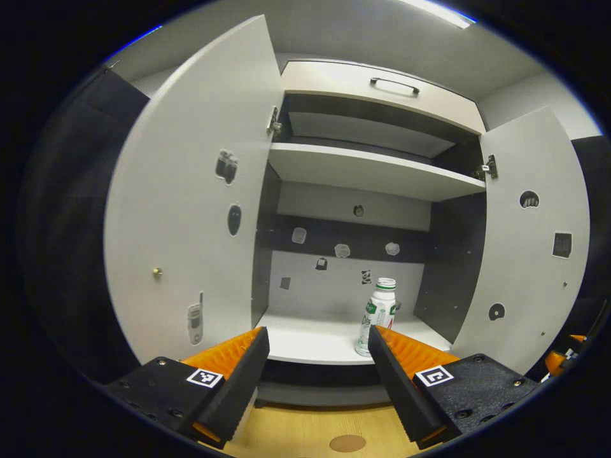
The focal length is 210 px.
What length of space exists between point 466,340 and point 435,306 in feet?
0.642

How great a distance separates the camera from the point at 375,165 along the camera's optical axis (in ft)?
1.216

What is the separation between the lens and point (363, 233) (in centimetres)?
60.4

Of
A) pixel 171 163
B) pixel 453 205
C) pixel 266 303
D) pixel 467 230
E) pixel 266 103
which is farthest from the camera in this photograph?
pixel 266 303

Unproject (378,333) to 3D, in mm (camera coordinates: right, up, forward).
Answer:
(51, -85, 121)

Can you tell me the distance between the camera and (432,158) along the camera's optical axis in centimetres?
56.8

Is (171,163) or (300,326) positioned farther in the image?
(300,326)

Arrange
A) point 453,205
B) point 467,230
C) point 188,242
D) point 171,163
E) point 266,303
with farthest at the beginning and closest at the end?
point 266,303
point 453,205
point 467,230
point 188,242
point 171,163

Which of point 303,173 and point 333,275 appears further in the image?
point 333,275

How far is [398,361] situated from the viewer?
3.23 inches

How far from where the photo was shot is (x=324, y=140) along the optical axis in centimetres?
60.1

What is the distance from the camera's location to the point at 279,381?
0.410m

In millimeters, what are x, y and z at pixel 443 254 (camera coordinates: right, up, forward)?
(398, -85, 486)

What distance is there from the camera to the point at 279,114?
37.3 centimetres

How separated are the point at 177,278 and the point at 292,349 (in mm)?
351

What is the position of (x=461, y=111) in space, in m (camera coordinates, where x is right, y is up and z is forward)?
(0.391, 0.351, 0.316)

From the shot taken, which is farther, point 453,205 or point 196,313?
point 453,205

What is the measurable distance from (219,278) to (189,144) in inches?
6.34

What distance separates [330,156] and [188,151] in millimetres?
292

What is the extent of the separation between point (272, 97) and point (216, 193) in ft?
0.785

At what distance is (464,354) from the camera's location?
25.6 cm

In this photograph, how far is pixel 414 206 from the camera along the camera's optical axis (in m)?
0.597

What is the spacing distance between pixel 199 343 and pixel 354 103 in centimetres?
54.3
